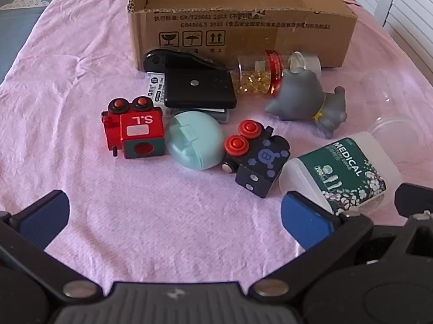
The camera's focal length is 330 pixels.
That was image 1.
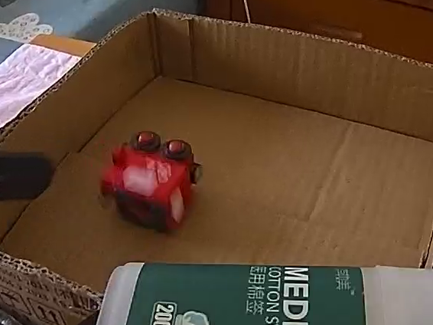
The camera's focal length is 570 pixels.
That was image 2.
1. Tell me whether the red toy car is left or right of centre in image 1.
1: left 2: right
1
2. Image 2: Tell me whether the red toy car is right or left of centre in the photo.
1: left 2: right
1
